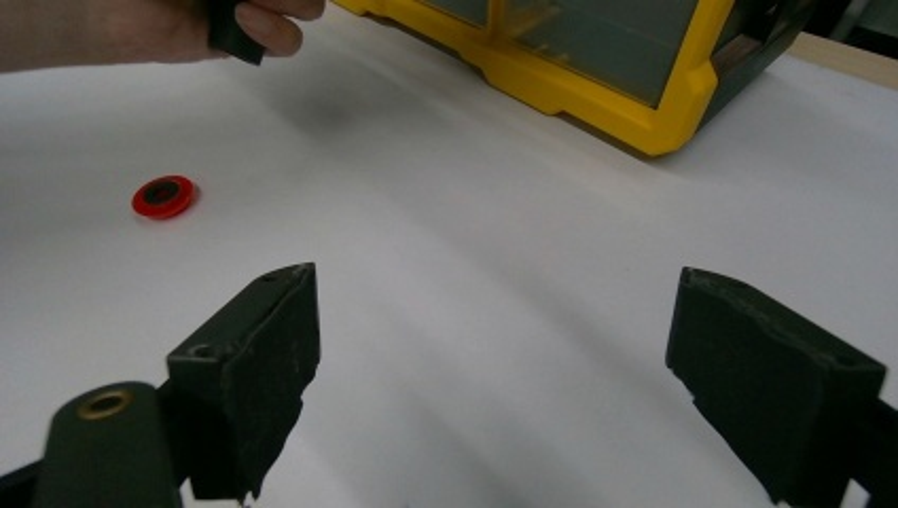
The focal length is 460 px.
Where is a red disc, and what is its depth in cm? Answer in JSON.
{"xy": [164, 197], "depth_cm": 23.4}
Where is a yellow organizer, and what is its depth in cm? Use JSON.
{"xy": [632, 64], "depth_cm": 23.3}
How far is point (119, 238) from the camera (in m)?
0.226
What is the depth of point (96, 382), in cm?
18.0
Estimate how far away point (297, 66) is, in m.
0.322
